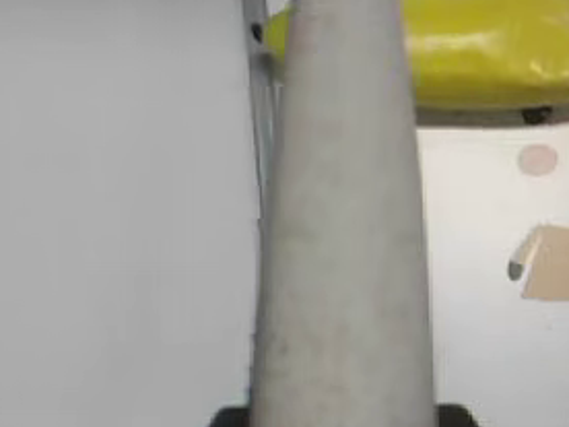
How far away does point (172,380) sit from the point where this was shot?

33.0 cm

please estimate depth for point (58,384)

33.4 cm

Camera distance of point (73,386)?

33.3 cm

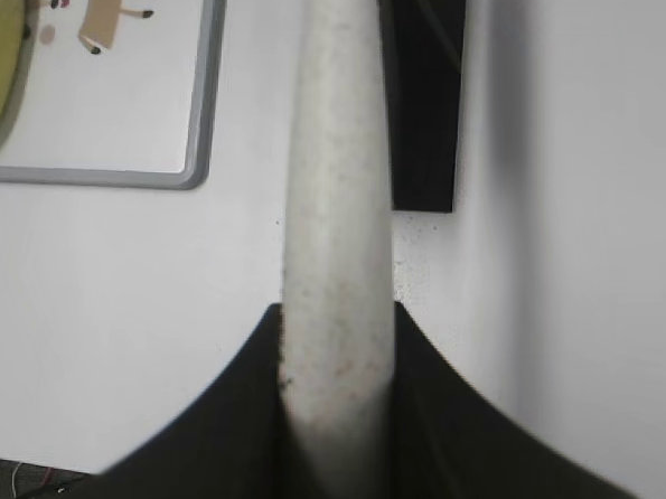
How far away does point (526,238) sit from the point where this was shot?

28.0 cm

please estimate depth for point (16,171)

33.6 cm

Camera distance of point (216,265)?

31.1 cm

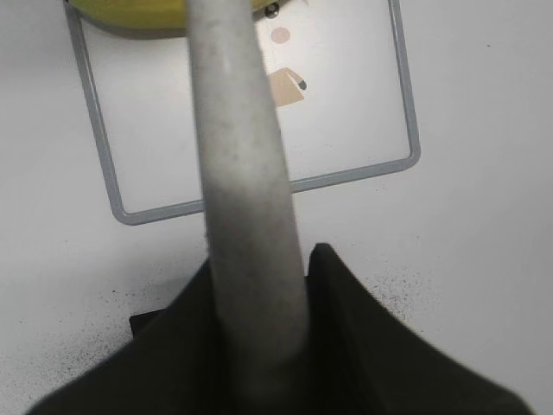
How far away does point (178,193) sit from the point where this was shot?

29.0 cm

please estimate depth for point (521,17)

30.4 cm

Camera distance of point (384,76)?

29.8 cm

